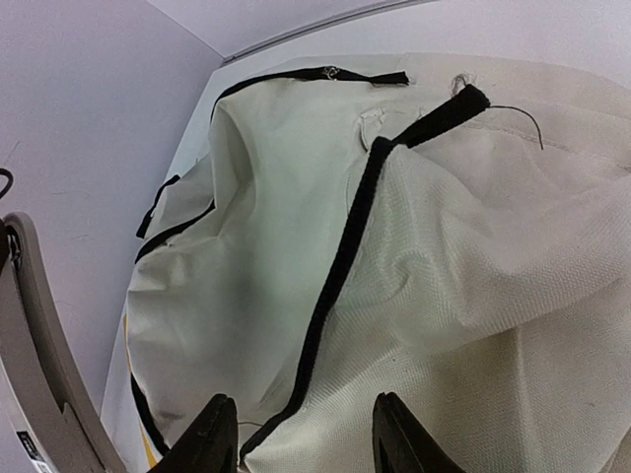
> nearer the camera? the point at (261, 314) or the point at (146, 44)
The point at (261, 314)
> Give me the range from the camera to the point at (174, 317). (in meters)
0.25 m
> How far off is the point at (169, 164) from whoever took this picture? (in meters)
0.56 m
> Find the depth of the point at (254, 174). (in meters)
0.24 m
> How long would a straight line from the point at (261, 314) to the point at (174, 317) be? (in meters)
0.08 m
> Give me the range from the camera to the point at (240, 353). (in meters)
0.22 m
> From where this photo was taken, how far away is the point at (285, 288)? (in meters)
0.22 m
> Length of the straight line joining the point at (285, 288) and the point at (254, 174)? (in meters)
0.09 m
